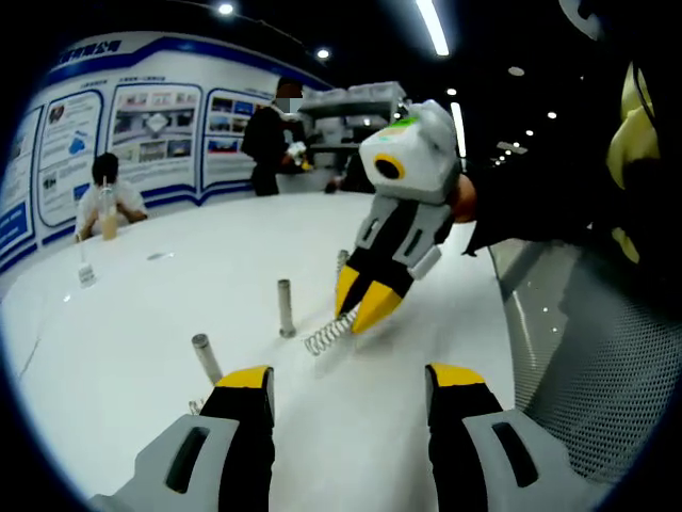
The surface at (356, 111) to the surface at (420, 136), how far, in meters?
2.918 meters.
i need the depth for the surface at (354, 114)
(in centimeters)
254.3 centimeters.
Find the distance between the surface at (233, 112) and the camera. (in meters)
1.848 meters.
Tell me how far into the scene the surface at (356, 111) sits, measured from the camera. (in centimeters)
242.1 centimeters.
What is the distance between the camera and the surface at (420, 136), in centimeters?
14.4 centimeters.
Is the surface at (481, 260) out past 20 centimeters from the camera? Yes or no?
Yes.
